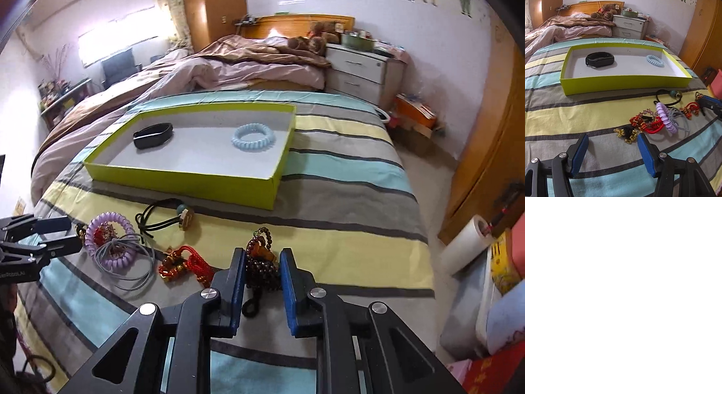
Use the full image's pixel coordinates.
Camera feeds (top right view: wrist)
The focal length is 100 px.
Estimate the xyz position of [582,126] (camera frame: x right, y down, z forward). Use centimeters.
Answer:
(-5.4, 3.7, 12.2)

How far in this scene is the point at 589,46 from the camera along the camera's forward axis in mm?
233

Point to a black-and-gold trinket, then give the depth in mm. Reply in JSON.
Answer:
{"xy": [628, 135], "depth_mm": 118}

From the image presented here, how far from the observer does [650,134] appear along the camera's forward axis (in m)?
0.134

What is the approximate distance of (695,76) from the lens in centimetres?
29.6

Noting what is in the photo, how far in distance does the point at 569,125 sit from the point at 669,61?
0.307 metres

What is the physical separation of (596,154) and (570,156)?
4.6 centimetres

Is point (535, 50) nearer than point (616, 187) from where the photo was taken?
No

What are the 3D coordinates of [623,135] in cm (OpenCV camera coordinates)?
(0.0, 4.4, 11.9)

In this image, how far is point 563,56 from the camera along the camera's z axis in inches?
9.25

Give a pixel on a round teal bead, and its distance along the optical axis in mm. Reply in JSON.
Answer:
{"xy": [672, 93], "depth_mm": 190}

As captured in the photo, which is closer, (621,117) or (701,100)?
(621,117)

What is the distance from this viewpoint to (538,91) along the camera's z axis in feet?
0.464

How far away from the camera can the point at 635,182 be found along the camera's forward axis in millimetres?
88

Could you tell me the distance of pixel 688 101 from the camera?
0.200 meters

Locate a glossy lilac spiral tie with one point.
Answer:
[665,118]

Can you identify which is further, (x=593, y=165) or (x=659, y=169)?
(x=593, y=165)

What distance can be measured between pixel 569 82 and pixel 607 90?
6.5 centimetres

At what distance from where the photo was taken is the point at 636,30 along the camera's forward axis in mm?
1039

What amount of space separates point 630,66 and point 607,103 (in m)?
0.120
